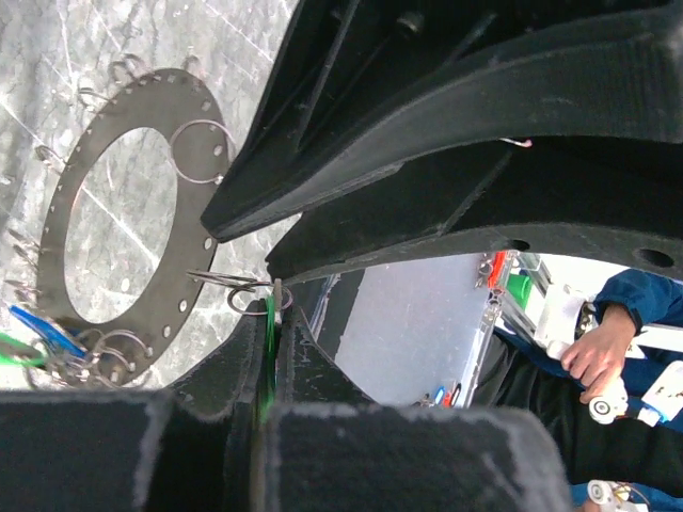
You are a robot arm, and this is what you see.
(1) the spot at (x=441, y=216) vs the spot at (x=121, y=27), which is further away
Solution: The spot at (x=121, y=27) is further.
(2) What is the depth value of the spot at (x=218, y=84)?
Solution: The camera is 327 mm from the spot at (x=218, y=84).
(3) Can you estimate how far the spot at (x=216, y=171) is from the spot at (x=528, y=82)?
Solution: Approximately 280 mm.
(4) What's the length of the vector from the spot at (x=121, y=27) to the spot at (x=489, y=205)?
Solution: Roughly 253 mm.
(5) Report the point-to-point distance between the spot at (x=441, y=216) and the spot at (x=577, y=75).
Solution: About 62 mm apart.
